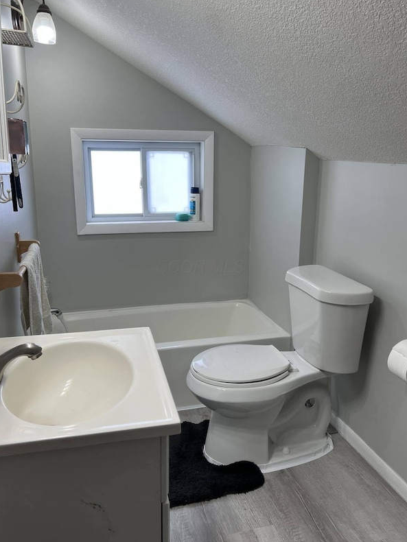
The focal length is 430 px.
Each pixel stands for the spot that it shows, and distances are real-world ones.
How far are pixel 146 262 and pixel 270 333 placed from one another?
101 centimetres

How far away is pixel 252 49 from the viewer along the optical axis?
148cm

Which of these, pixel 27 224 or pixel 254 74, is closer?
pixel 254 74

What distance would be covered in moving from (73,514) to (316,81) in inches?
56.0

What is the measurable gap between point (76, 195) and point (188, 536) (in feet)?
6.71

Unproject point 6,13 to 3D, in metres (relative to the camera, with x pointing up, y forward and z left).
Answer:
(1.11, 1.84, 0.85)

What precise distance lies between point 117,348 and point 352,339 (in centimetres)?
113

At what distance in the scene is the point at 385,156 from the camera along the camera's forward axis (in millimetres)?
1763

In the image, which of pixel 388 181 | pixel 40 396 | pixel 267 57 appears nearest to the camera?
pixel 40 396

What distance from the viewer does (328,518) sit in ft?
5.77

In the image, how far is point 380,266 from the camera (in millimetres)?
1926

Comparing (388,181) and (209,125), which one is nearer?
(388,181)

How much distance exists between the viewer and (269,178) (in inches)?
109

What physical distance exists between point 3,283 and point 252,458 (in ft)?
4.54

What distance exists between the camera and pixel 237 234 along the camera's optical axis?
3.14 meters

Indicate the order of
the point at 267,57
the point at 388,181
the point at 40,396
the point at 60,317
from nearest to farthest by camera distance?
1. the point at 40,396
2. the point at 267,57
3. the point at 388,181
4. the point at 60,317

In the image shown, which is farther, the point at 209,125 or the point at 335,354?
the point at 209,125

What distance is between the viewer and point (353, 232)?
2.10m

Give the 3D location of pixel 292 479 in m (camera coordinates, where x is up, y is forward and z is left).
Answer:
(-0.95, 1.98, -0.41)

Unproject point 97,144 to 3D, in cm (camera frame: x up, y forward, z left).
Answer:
(85, 290, 71)

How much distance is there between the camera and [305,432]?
217cm

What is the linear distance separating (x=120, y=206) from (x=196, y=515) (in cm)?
202

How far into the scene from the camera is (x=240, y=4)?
4.06 feet
